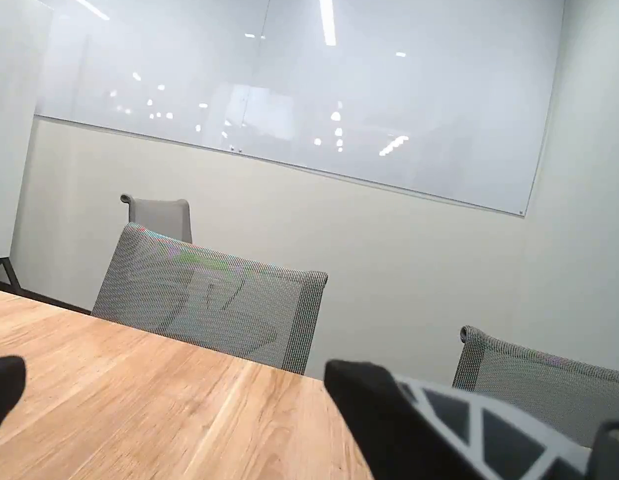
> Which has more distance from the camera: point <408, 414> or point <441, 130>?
Point <441, 130>.
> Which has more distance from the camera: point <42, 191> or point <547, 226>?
Point <42, 191>.
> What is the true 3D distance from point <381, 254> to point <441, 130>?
2.2 feet.
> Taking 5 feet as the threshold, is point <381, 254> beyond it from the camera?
Yes.
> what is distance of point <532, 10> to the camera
8.1 feet.
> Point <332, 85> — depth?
8.3 feet.
